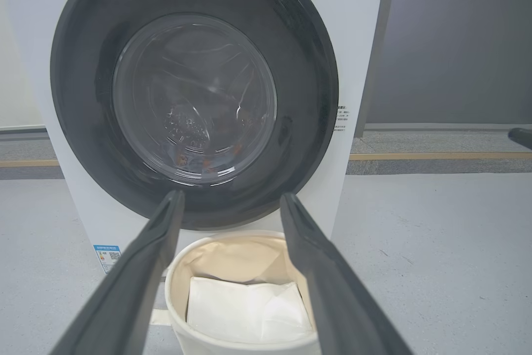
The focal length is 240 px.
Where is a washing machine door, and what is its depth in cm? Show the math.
Pixel: (74, 123)
Edge pixels: (57, 115), (335, 115)
Apparent span = 335 - 57 = 278 px
True span ≈ 47.7 cm
Depth = focal length · true span / apparent span = 240 · 47.7 / 278 = 41.2 cm
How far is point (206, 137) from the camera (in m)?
0.508
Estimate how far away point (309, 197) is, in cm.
52.8
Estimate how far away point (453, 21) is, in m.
1.109
